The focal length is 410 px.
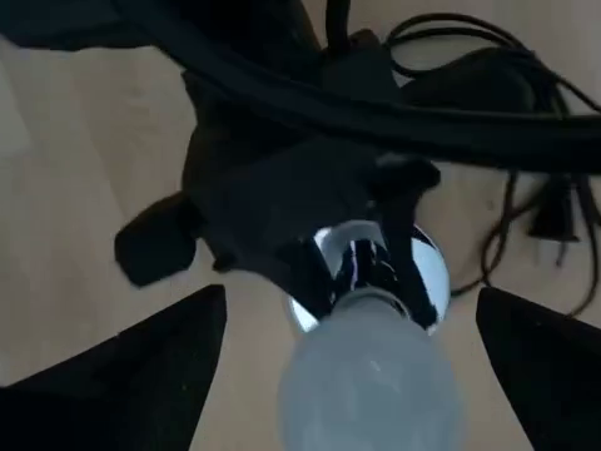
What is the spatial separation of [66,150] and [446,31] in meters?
0.25

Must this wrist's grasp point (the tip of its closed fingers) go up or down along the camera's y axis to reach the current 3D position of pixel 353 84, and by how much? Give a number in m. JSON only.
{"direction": "up", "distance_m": 0.058}

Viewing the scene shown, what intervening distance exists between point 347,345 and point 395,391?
0.062 ft

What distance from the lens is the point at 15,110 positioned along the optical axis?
10.81 inches

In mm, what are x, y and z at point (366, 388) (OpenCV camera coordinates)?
(19, 48, 117)

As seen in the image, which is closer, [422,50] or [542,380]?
[542,380]

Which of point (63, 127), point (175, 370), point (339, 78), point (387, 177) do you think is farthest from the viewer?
point (63, 127)

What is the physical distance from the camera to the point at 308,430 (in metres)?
0.12

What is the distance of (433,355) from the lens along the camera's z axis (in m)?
0.12

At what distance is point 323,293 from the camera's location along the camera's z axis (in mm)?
213

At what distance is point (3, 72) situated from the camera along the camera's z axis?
0.27 m

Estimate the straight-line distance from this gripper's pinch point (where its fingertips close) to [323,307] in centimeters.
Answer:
10.5

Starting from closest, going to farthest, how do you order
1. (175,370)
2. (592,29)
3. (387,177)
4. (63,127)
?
1. (175,370)
2. (387,177)
3. (592,29)
4. (63,127)

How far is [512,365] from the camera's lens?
88mm

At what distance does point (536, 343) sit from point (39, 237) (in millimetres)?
307

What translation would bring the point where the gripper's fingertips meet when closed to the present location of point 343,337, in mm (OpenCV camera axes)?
(0, 16, 17)

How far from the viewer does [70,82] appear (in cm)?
26.7

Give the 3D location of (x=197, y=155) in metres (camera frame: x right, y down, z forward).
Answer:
(-0.032, -0.021, 0.126)

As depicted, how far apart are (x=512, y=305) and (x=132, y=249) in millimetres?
150

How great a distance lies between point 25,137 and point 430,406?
296mm

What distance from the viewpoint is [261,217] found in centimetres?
12.5

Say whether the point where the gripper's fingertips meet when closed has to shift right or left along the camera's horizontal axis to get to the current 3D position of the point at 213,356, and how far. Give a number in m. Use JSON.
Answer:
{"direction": "left", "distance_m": 0.034}

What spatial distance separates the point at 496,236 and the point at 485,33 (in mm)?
122

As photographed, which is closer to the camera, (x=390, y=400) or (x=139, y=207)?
(x=390, y=400)

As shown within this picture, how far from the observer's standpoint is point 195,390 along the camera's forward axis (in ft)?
0.28

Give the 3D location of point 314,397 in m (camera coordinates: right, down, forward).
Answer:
(0.004, 0.052, 0.122)

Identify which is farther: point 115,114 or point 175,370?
point 115,114
